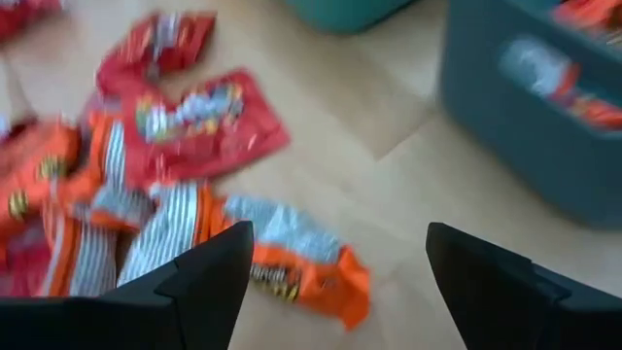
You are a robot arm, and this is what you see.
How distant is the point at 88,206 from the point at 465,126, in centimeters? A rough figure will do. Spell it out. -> Eighteen centimetres
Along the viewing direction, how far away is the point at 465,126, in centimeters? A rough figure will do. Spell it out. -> Sixteen centimetres
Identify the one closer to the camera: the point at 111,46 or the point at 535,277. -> The point at 535,277
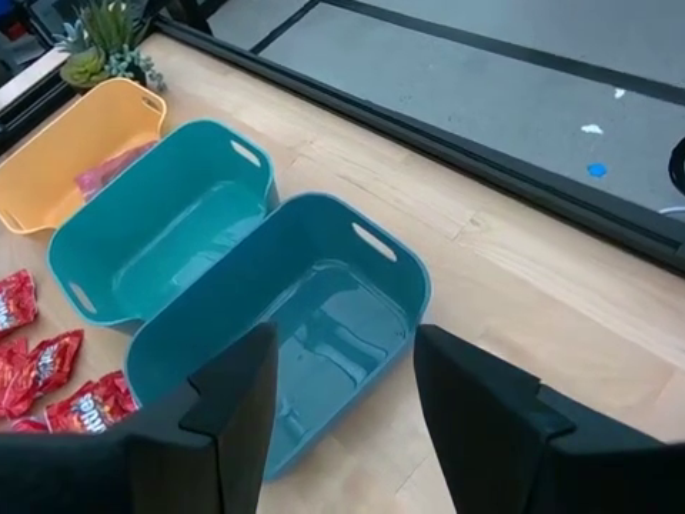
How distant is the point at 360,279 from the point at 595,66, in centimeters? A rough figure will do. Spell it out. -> One hundred sixty-three centimetres
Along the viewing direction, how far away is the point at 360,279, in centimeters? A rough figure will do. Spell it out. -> Forty centimetres
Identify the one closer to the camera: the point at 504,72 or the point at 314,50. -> The point at 504,72
